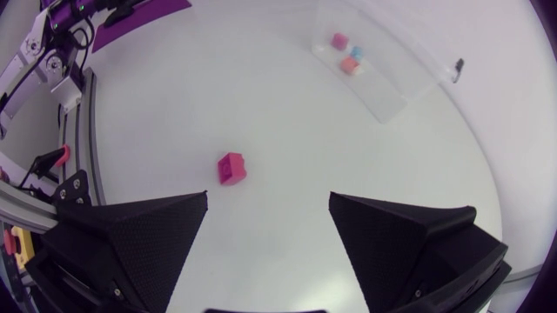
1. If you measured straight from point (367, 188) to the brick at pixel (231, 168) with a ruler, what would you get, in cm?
roughly 20.1 cm
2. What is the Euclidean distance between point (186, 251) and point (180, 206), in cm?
roughly 2.7 cm
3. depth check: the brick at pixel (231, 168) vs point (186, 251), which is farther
the brick at pixel (231, 168)
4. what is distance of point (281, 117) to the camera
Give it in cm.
roughly 30.8 cm
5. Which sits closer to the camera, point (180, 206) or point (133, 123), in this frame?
point (180, 206)
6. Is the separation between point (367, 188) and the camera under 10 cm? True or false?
false
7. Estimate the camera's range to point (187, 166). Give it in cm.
roughly 25.6 cm
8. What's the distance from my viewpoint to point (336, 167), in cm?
roughly 28.1 cm
